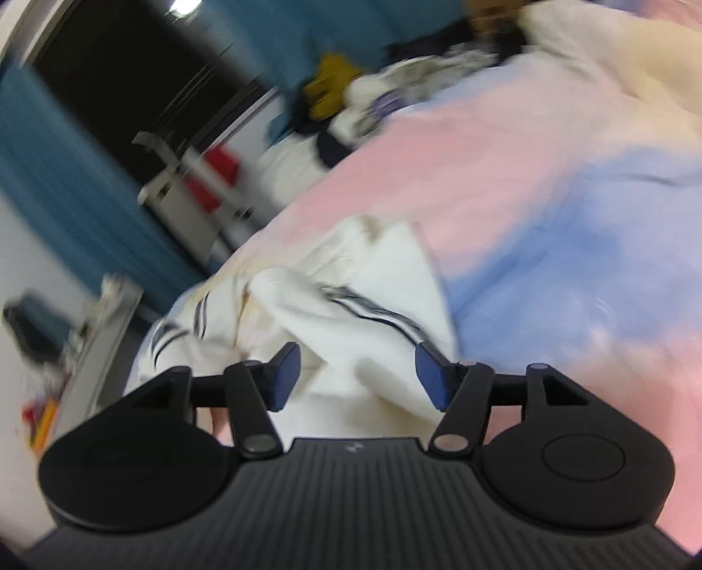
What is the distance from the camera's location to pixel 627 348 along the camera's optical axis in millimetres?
164

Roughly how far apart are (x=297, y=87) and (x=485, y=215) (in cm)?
126.1

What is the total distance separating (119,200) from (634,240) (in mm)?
2057

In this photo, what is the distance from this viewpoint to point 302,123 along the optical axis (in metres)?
1.168

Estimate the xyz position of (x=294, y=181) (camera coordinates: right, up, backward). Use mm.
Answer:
(-216, 320, -1079)

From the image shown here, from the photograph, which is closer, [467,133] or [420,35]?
[467,133]

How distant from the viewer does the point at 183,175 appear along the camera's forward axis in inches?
49.75

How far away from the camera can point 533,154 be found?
0.317 m

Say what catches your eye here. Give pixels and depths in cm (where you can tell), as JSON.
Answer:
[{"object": "cluttered desk", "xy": [83, 350], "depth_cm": 123.1}, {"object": "white garment", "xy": [351, 316]}]

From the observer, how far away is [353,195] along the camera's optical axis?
48.4 cm

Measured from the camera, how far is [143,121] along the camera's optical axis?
1.410 m

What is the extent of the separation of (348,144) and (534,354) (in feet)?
3.130

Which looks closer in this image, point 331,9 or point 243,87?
point 331,9

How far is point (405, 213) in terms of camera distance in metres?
0.396

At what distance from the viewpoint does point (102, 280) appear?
167.9cm

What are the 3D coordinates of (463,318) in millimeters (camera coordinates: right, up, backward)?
(91, -38, -267)

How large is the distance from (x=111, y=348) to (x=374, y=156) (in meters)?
1.660

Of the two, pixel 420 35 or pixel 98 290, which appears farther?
pixel 98 290
